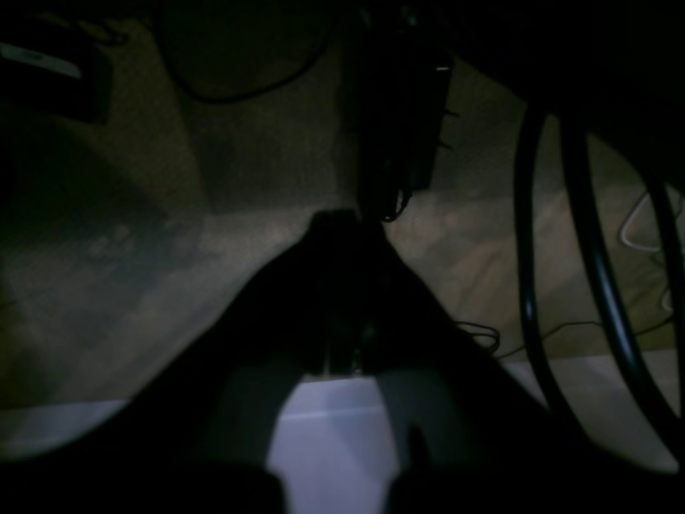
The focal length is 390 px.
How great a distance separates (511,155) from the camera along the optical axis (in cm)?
67.5

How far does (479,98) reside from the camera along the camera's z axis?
601mm

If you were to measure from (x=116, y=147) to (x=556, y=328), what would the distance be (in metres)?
1.179

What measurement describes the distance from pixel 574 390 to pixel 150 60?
1.408 meters

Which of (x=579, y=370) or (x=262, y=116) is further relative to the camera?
(x=579, y=370)

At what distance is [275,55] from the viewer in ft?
1.746

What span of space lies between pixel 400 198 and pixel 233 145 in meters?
0.290

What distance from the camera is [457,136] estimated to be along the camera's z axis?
0.643 m

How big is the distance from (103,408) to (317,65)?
1.151 m

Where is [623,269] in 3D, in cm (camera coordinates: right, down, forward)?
(69.0, 3.1, 95.6)

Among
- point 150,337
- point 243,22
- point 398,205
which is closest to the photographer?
point 243,22

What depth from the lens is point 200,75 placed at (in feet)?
1.783

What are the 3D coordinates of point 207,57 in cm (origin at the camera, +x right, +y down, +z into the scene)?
(-18.5, -27.2, 52.8)

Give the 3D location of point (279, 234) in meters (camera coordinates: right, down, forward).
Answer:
(-0.122, -0.043, 0.748)

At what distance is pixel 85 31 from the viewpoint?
1.617 feet

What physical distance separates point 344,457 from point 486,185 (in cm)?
85.0

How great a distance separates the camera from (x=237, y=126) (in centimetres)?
59.7

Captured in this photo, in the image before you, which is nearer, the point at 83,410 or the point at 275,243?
the point at 275,243

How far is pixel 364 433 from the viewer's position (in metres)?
1.137

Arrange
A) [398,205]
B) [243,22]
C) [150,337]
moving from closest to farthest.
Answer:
[243,22] → [398,205] → [150,337]

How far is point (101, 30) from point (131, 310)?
59.2 centimetres

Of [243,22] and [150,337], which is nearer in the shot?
[243,22]

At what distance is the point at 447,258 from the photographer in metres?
0.844
